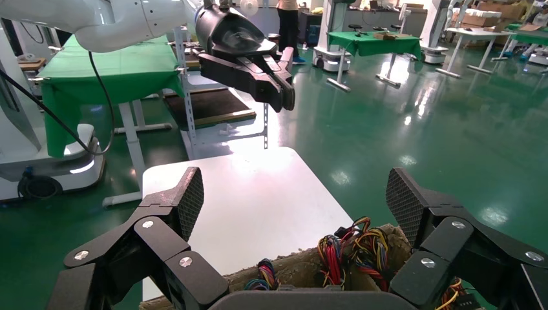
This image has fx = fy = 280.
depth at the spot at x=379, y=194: 1.9 m.
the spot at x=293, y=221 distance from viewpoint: 0.8 m.
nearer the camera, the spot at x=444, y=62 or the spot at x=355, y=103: The spot at x=355, y=103.
